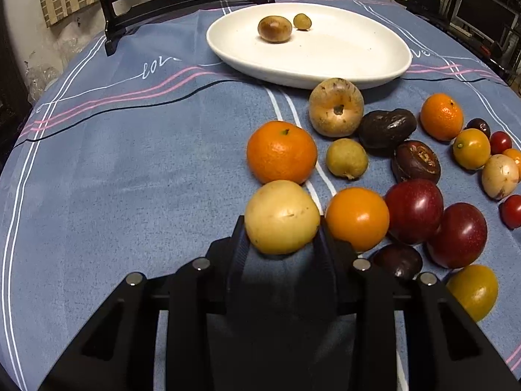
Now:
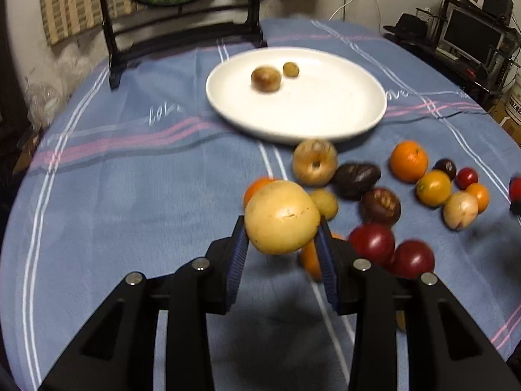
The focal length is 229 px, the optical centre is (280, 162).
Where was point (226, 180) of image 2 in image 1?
[226, 130]
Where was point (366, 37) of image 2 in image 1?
[380, 2]
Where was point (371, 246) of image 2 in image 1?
[416, 208]
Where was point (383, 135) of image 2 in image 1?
[409, 90]
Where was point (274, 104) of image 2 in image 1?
[285, 52]
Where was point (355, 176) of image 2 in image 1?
[388, 124]
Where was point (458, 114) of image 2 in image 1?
[482, 81]
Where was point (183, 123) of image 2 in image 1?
[179, 73]
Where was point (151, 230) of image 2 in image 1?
[131, 194]
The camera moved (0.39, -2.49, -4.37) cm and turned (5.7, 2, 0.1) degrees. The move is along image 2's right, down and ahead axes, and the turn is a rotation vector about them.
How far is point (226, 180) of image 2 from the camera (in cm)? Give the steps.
Match in image 1: (226, 130)
Lens distortion: small
With the camera's turn undone = (226, 130) rotated by (-5.7, -2, -0.1) degrees = (218, 153)
Shift in y = 153 - 180 = -27 px
Pixels from centre = 153 - 162 = -9 px
Depth = (focal length · move down - pixels from centre · move ahead) / shift = (229 · (-2.49) - (-9) · (-4.37)) / (-27) = (-570.21 - 39.33) / (-27) = -609.54 / (-27) = 22.6 cm
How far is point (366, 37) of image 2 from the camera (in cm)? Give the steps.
Match in image 1: (380, 2)
Lens distortion: too large to triangulate
Depth by eye ≈ 55.8 cm
